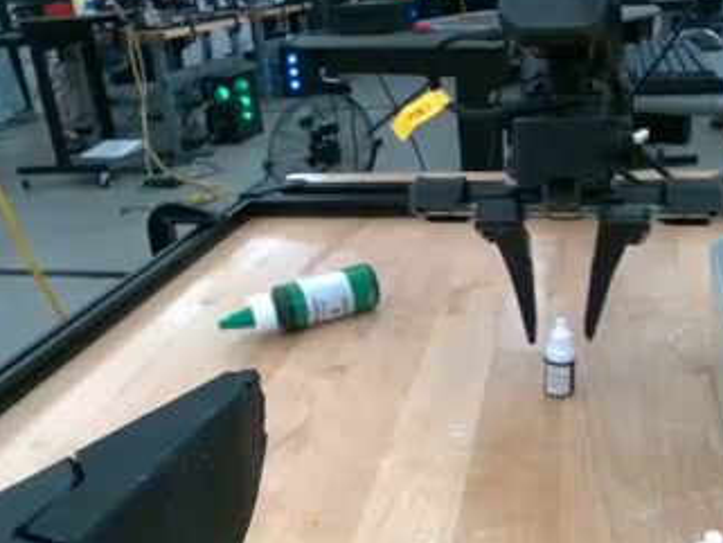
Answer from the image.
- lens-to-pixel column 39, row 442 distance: 45.3 cm
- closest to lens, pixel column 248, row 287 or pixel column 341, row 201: pixel column 248, row 287
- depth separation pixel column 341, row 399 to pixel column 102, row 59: 398.7 cm
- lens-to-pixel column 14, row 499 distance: 7.0 cm
